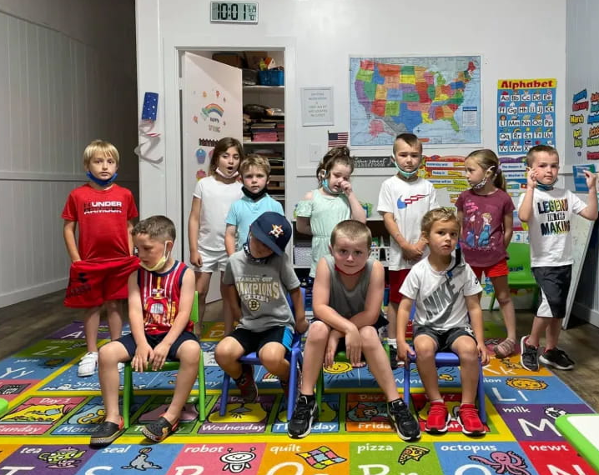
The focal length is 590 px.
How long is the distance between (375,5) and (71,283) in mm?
2948

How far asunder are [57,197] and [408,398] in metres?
4.49

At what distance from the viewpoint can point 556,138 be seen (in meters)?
4.28

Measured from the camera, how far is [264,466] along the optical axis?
6.54 feet

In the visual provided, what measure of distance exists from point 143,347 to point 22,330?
220 centimetres

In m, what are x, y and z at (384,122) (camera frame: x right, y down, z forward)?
(0.64, -0.87, 4.36)

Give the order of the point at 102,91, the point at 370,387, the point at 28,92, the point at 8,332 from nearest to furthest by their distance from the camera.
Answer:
the point at 370,387 → the point at 8,332 → the point at 28,92 → the point at 102,91

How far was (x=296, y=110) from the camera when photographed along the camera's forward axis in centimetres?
442

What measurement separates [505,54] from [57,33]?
13.5ft

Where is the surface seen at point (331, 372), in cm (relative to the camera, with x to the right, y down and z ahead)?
(16, 68, 297)

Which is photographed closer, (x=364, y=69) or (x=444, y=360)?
(x=444, y=360)

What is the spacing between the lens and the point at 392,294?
3.10 meters

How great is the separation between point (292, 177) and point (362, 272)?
7.17ft

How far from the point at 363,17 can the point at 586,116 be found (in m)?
1.75

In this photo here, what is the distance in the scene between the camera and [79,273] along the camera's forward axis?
2924 millimetres

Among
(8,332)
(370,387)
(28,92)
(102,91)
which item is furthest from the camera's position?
(102,91)

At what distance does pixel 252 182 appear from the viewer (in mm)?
3062

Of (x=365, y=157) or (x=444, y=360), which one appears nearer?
(x=444, y=360)

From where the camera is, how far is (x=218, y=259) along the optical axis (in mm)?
3503

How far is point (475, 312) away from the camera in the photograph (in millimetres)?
2325

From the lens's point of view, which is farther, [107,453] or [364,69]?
[364,69]

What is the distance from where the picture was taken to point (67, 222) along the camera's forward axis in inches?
121

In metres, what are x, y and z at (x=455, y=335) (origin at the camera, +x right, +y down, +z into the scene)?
(0.61, 0.38, 2.29)
